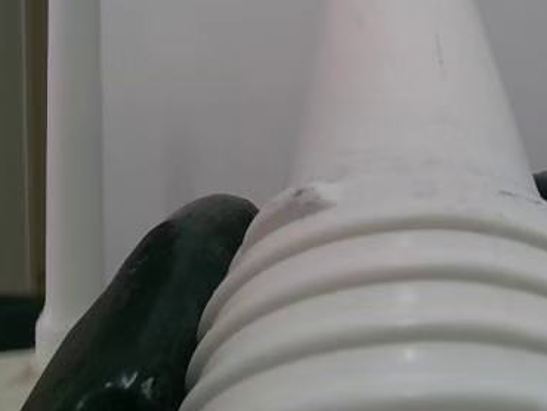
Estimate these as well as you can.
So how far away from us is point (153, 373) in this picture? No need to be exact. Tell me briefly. The depth is 0.06m.
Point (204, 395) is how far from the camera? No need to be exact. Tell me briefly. Somewhere near 0.06m.
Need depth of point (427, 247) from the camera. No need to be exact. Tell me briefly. Approximately 0.06m.
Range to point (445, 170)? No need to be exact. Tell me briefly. Somewhere near 0.06m.
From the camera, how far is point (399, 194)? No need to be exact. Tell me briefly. Roughly 0.06m from the viewpoint.
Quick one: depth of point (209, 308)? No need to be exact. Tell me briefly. I'd say 0.07m.
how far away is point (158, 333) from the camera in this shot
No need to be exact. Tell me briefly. I'd estimate 0.07m.
